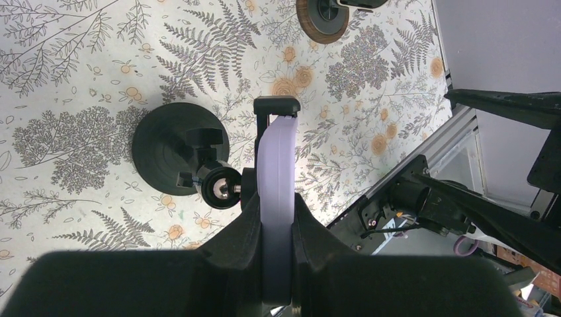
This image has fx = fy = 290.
viewer distance to the spot at pixel 488,65	0.599m
the phone seen at 276,162 distance from viewpoint	0.098m
Distance (the spot at pixel 388,160, the phone seen at 276,162)	0.494m
nearer the camera, the spot at pixel 221,234 or the spot at pixel 331,278	the spot at pixel 331,278
the spot at pixel 366,139 distance from lens	0.506m
the spot at pixel 2,169 depth estimate	0.268m
